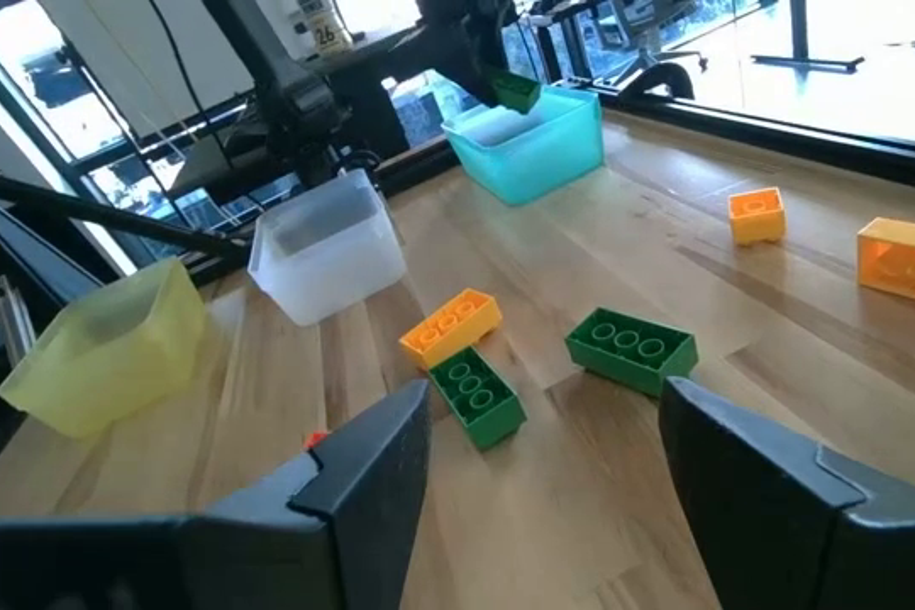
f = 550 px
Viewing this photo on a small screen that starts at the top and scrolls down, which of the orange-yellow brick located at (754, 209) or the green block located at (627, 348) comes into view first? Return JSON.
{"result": "the orange-yellow brick"}

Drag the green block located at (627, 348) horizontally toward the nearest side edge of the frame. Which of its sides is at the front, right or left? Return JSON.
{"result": "right"}

